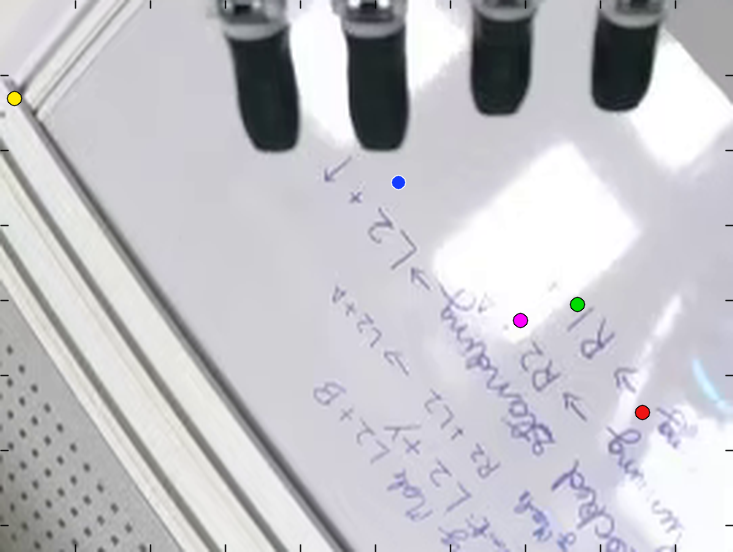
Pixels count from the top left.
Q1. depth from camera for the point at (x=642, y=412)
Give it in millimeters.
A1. 773 mm

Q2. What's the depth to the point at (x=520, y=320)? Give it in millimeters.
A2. 806 mm

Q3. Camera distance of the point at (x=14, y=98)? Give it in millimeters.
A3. 955 mm

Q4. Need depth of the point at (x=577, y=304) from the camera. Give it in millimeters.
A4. 788 mm

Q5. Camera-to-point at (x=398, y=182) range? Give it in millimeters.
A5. 832 mm

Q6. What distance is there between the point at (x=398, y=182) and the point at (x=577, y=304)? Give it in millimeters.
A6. 178 mm

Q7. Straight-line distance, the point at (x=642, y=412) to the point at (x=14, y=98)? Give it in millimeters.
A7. 655 mm

